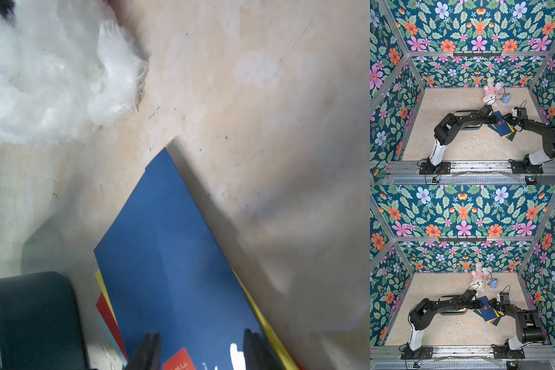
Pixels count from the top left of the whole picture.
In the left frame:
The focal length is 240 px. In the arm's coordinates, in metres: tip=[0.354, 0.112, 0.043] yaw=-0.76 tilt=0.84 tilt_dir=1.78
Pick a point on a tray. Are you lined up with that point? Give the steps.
Tray: at (37, 320)
Spot straight below the gripper: (229, 325)
Error right in the picture ≈ -0.192 m
Error up in the picture ≈ -0.050 m, ignoring height (the point only appears above the landing spot because of the viewpoint)
Picture right, in the arm's axes = (cos(yaw), sin(yaw)) = (cos(-0.76), sin(-0.76)) = (0.725, -0.689)
Picture up, in the arm's axes = (-sin(yaw), cos(yaw)) = (0.689, 0.725)
Move = error right × picture right + error up × picture up = -0.192 × (0.725, -0.689) + (-0.050) × (0.689, 0.725) = (-0.174, 0.096) m
Goal = tip + move = (0.354, 0.112) + (-0.174, 0.096) = (0.180, 0.208) m
Distance to move = √((-0.174)² + 0.096²) = 0.199 m
Lined up (within 0.02 m)? 0.199 ≥ 0.02, so no
